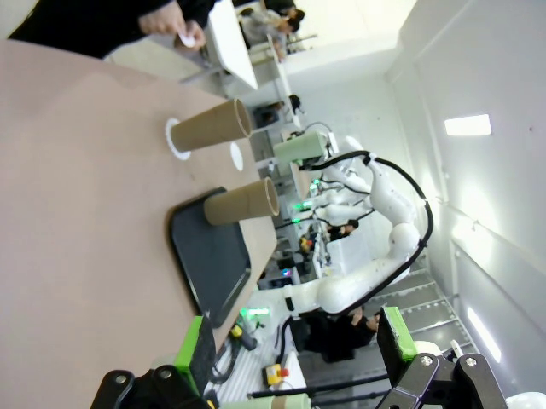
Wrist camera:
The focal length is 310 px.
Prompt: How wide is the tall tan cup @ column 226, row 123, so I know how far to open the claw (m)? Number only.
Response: 0.071

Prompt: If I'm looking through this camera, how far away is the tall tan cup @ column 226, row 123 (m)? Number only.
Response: 0.590

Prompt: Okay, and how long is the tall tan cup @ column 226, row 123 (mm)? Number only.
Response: 173

